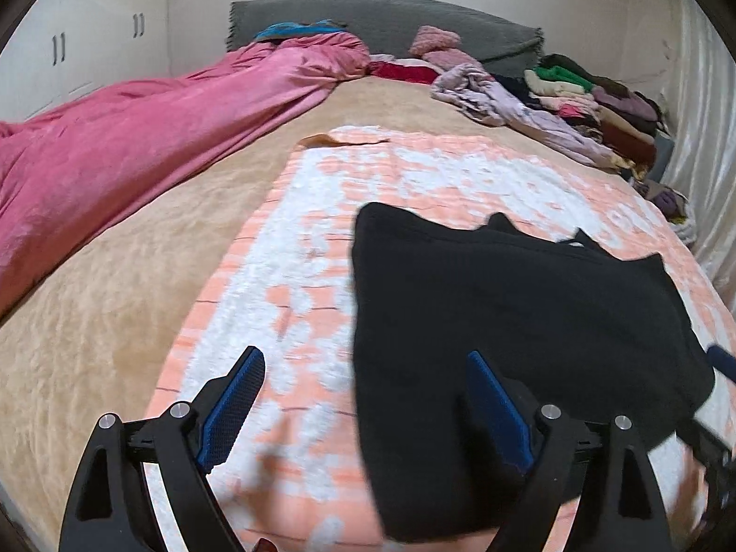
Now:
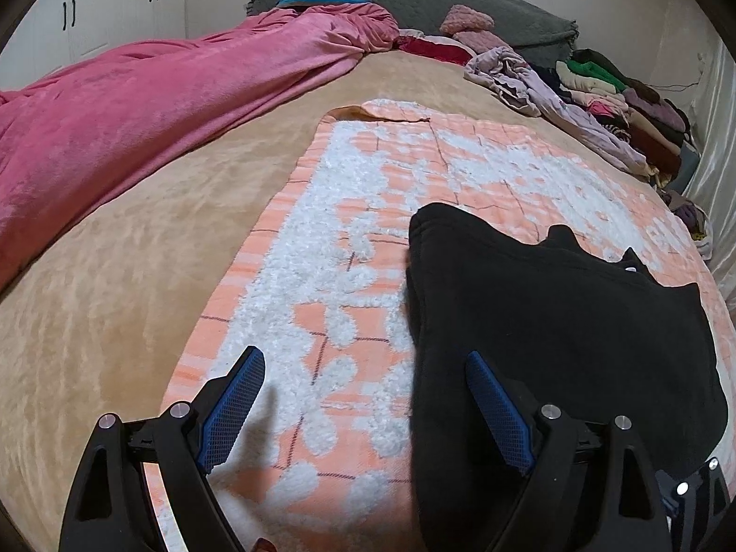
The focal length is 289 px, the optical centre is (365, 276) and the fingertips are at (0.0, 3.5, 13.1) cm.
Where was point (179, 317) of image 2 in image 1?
[179, 303]
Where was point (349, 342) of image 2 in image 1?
[306, 311]
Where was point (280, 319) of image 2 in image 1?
[256, 298]
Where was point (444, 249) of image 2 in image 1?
[376, 235]
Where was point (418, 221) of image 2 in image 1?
[358, 218]
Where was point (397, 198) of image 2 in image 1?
[352, 207]
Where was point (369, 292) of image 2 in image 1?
[324, 276]
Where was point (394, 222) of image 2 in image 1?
[347, 225]
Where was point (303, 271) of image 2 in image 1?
[274, 264]
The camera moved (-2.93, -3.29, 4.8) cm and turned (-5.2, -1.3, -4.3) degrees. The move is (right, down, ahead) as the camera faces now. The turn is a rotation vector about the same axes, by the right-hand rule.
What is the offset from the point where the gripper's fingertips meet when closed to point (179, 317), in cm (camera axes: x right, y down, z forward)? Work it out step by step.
Same point in image 1: (179, 303)
Lens distortion: too large to triangulate
Estimated depth ≈ 15.3 cm
Right of the camera ≈ -11.7 cm
Down from the camera ≈ 2.6 cm
From the fingertips = (right, down, depth) - fingertips = (-11.7, 2.6, 15.3) - (0.0, 3.5, 13.1) = (-11.7, -0.9, 2.2) cm
Is that point where the fingertips would close? no
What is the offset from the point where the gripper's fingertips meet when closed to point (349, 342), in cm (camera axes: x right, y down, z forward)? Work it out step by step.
Same point in image 1: (306, 311)
Lens distortion: small
Without the rotation = (306, 311) rotated by (5.2, 1.3, 4.3) degrees = (312, 280)
Parallax in y = 280 - 342 = -62 px
Pixels from centre = 280 - 276 = 4 px
Depth = (focal length · move down - pixels from centre · move ahead) / parallax = (289 · (-3.29) - 4 · 4.8) / (-62) = (-950.81 - 19.2) / (-62) = -970.01 / (-62) = 15.6 cm
Right of the camera = (x - centre x) · depth / focal length = (349 - 365) · 15.6 / 289 = -0.9 cm
Down from the camera = (y - centre y) · depth / focal length = (342 - 276) · 15.6 / 289 = 3.6 cm
From the fingertips = (right, down, depth) - fingertips = (-0.9, 3.6, 15.6) - (0.0, 3.5, 13.1) = (-0.9, 0.1, 2.5) cm
Is that point where the fingertips would close? no
